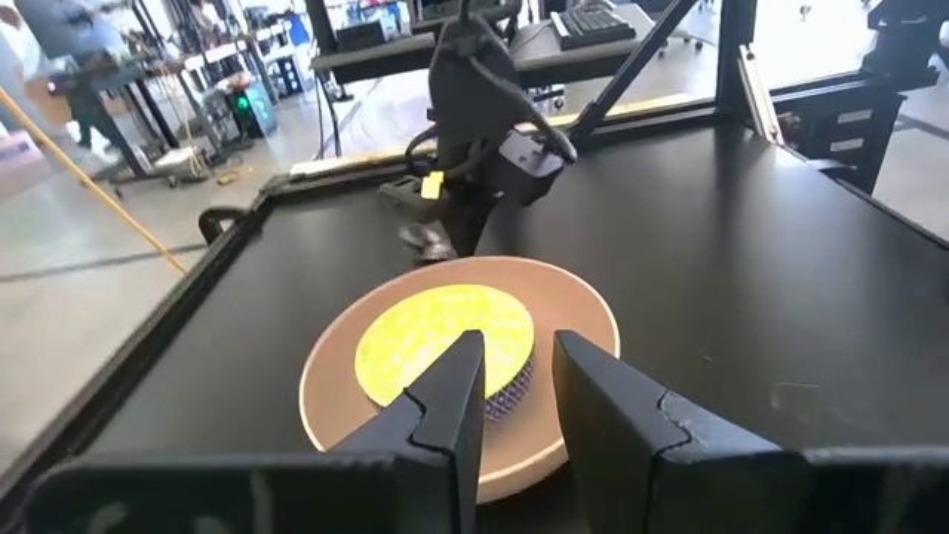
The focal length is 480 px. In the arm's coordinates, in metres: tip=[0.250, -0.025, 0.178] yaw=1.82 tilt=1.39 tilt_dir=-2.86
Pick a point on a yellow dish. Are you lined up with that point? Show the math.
Yellow dish: pixel (417, 328)
Going straight down, the gripper lands: below the image
Gap right in the image ≈ -0.075 m
Gap up in the image ≈ 0.178 m
Image right, in the arm's axes = (cos(yaw), sin(yaw)) = (cos(1.82), sin(1.82)) = (-0.247, 0.969)
Image up, in the arm's axes = (-sin(yaw), cos(yaw)) = (-0.969, -0.247)
Move = gap right × image right + gap up × image up = -0.075 × (-0.247, 0.969) + 0.178 × (-0.969, -0.247) = (-0.154, -0.117) m
Goal = tip + move = (0.250, -0.025) + (-0.154, -0.117) = (0.096, -0.142) m
Distance to move = √((-0.154)² + (-0.117)²) = 0.193 m
Lined up (within 0.02 m)? 0.193 ≥ 0.02, so no
